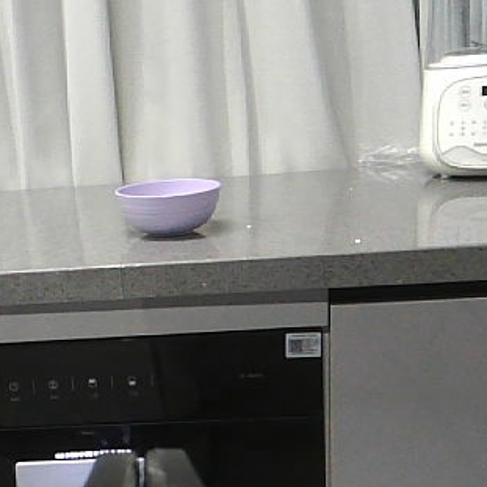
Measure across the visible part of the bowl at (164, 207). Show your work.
True size ~ 11.4 cm
Opposite edges: (121, 207), (215, 207)
Size in the image = 215 - 121 = 94 px
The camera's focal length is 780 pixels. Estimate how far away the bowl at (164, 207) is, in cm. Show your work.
Distance = focal length * true size / size in the image = 780 * 11.4 / 94 = 94.6 cm
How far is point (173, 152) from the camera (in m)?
1.440
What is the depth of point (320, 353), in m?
0.879
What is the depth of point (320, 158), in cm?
141.7
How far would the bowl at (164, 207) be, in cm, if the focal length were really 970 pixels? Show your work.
Distance = focal length * true size / size in the image = 970 * 11.4 / 94 = 117.6 cm
